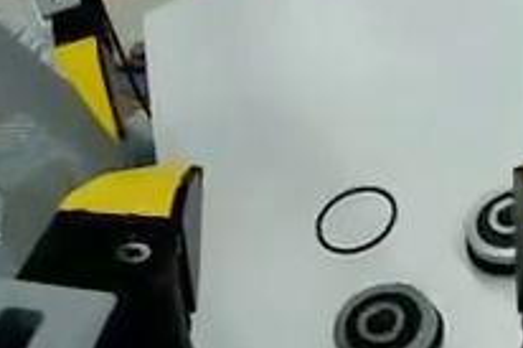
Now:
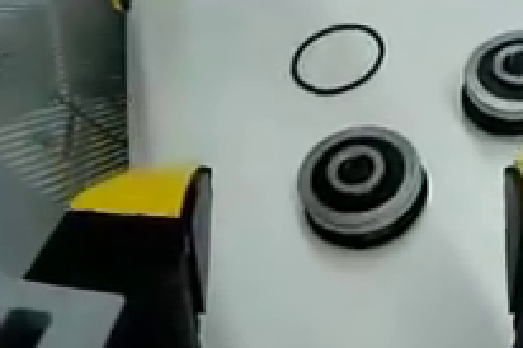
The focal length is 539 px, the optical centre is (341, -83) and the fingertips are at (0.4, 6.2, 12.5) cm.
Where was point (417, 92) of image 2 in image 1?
[429, 246]
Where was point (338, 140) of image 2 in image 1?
[364, 298]
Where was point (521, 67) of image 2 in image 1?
[513, 219]
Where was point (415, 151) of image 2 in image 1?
[430, 302]
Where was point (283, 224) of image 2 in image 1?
out of view
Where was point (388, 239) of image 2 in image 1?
out of view
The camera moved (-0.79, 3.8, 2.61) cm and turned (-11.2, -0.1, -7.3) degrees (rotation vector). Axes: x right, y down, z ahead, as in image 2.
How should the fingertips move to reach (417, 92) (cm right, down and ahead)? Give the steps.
Match in image 1: (429, 246)
Lens distortion: too large to triangulate
Depth by eye ≈ 21.2 cm
Right of the camera ≈ 3.1 cm
Down from the camera ≈ 7.2 cm
Offset = (right, down, depth) - fingertips = (3.1, 7.2, 21.2) - (0.4, 6.2, 12.5) = (2.7, 1.0, 8.7) cm
Between the fingers? no
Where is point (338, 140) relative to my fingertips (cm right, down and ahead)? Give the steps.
Match in image 1: (364, 298)
Lens distortion: too large to triangulate
Depth by eye ≈ 17.9 cm
Right of the camera ≈ -0.1 cm
Down from the camera ≈ 7.9 cm
Offset = (right, down, depth) - fingertips = (-0.1, 7.9, 17.9) - (0.4, 6.2, 12.5) = (-0.5, 1.7, 5.4) cm
Between the fingers? no
